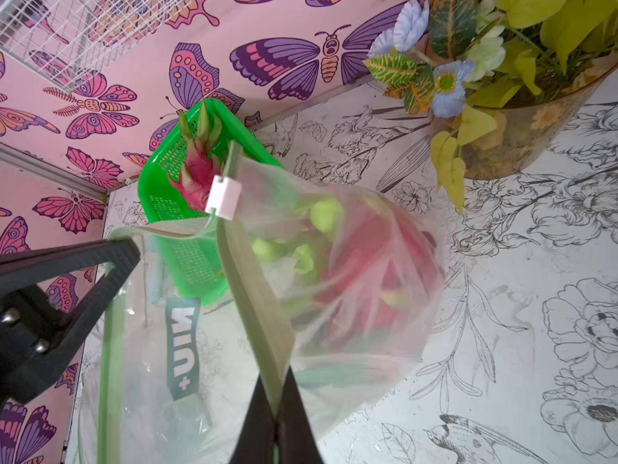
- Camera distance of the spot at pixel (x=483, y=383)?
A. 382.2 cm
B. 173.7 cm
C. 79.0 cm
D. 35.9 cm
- D.
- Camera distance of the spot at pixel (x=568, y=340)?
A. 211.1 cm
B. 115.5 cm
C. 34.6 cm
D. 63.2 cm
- C.
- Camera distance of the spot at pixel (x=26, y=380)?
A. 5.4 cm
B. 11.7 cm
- B.
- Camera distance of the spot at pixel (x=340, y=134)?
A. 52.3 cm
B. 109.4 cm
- A.
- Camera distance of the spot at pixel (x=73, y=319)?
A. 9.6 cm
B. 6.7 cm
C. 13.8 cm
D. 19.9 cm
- C.
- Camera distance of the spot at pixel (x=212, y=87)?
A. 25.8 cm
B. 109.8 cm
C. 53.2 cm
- C.
